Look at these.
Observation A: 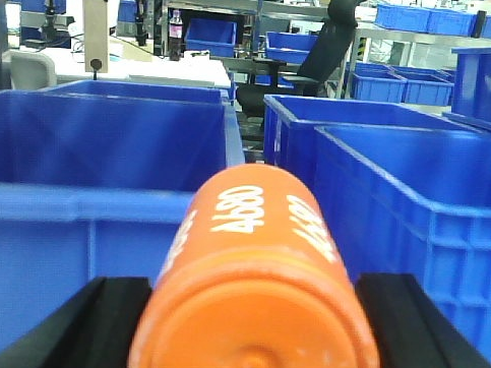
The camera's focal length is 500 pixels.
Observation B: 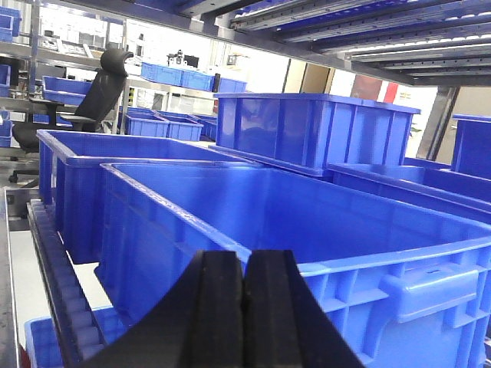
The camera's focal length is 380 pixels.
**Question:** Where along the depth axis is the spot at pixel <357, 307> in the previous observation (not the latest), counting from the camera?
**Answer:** 8.8 centimetres.

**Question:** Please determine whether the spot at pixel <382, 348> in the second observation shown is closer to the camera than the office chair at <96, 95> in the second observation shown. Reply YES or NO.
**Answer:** YES.

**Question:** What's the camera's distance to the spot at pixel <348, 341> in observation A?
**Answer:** 8.5 centimetres.

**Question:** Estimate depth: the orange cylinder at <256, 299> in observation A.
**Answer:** 8.5 centimetres.

